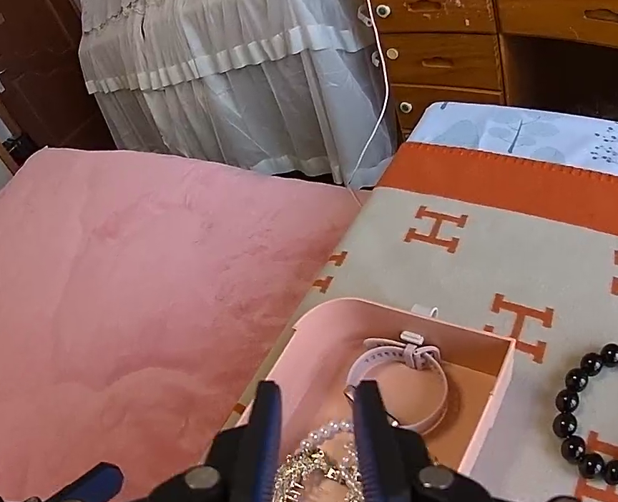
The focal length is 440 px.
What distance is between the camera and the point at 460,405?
24.7 centimetres

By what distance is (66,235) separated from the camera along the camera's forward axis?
2.956 ft

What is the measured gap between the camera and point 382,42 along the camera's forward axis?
104.7cm

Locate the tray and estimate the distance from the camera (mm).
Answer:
(493, 402), 210 mm

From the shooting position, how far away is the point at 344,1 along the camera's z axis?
41.54 inches

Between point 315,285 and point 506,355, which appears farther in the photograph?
point 315,285

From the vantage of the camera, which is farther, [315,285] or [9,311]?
[9,311]

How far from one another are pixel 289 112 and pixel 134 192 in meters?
0.62

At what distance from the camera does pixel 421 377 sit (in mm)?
270

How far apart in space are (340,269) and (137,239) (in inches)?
20.86

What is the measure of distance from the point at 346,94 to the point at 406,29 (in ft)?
0.88

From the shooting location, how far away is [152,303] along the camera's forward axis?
24.74 inches

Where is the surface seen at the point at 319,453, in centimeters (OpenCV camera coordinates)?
(0.6, 12.2, 24.6)

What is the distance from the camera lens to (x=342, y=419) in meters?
0.27

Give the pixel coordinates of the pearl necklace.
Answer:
[325,438]

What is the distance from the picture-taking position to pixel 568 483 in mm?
190

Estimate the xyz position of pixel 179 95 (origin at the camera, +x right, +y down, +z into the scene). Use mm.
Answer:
(-479, -581, 1505)

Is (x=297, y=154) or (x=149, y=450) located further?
(x=297, y=154)

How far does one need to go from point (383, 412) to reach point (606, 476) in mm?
185
